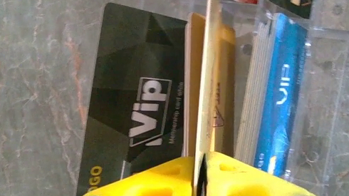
**Question:** Do we move right or left to line up with the tray at pixel (345, 0)?
a) right
b) left
**Answer:** a) right

**Question:** Would the hand remain short of the tray at pixel (345, 0) following a 20 centimetres forward move along its axis?
a) Yes
b) No
**Answer:** b) No

**Question:** How big a vertical shift, in the tool frame, aims the gripper at the tray at pixel (345, 0)?
a) 3.1 centimetres up
b) 3.1 centimetres down
**Answer:** a) 3.1 centimetres up

